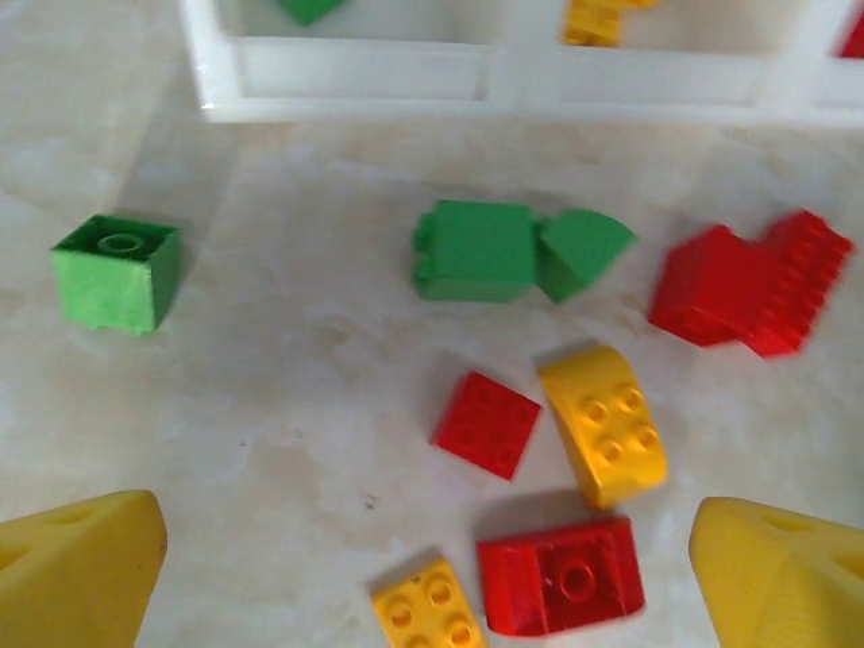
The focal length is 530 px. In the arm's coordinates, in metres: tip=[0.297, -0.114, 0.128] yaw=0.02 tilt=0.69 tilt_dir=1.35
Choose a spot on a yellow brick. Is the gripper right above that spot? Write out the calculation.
Yellow brick: pixel (424, 613)
Going straight down, the gripper lands at: (367, 479)
Offset right in the image ~ 0.021 m
Offset up in the image ~ -0.046 m
Image right, in the arm's axes = (cos(yaw), sin(yaw)) = (cos(0.02), sin(0.02)) = (1.000, 0.020)
Image up, in the arm's axes = (-sin(yaw), cos(yaw)) = (-0.020, 1.000)
Move = offset right * image right + offset up * image up = 0.021 * (1.000, 0.020) + (-0.046) * (-0.020, 1.000) = (0.022, -0.046) m
Target = tip + move = (0.297, -0.114) + (0.022, -0.046) = (0.319, -0.160) m
Length of the move = sqrt(0.022**2 + (-0.046)**2) = 0.051 m
Lined up (within 0.02 m)? 0.051 >= 0.02, so no
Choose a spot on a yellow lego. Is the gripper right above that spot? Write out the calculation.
Yellow lego: pixel (610, 438)
Going straight down, the gripper lands at: (367, 479)
Offset right in the image ~ 0.091 m
Offset up in the image ~ 0.016 m
Image right, in the arm's axes = (cos(yaw), sin(yaw)) = (cos(0.02), sin(0.02)) = (1.000, 0.020)
Image up, in the arm's axes = (-sin(yaw), cos(yaw)) = (-0.020, 1.000)
Move = offset right * image right + offset up * image up = 0.091 * (1.000, 0.020) + 0.016 * (-0.020, 1.000) = (0.091, 0.018) m
Target = tip + move = (0.297, -0.114) + (0.091, 0.018) = (0.388, -0.096) m
Length of the move = sqrt(0.091**2 + 0.018**2) = 0.093 m
Lined up (within 0.02 m)? 0.093 >= 0.02, so no
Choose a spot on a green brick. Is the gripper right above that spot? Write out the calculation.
Green brick: pixel (115, 263)
Going straight down, the gripper lands at: (367, 479)
Offset right in the image ~ -0.089 m
Offset up in the image ~ 0.071 m
Image right, in the arm's axes = (cos(yaw), sin(yaw)) = (cos(0.02), sin(0.02)) = (1.000, 0.020)
Image up, in the arm's axes = (-sin(yaw), cos(yaw)) = (-0.020, 1.000)
Move = offset right * image right + offset up * image up = -0.089 * (1.000, 0.020) + 0.071 * (-0.020, 1.000) = (-0.090, 0.069) m
Target = tip + move = (0.297, -0.114) + (-0.090, 0.069) = (0.207, -0.045) m
Length of the move = sqrt((-0.090)**2 + 0.069**2) = 0.113 m
Lined up (within 0.02 m)? 0.113 >= 0.02, so no
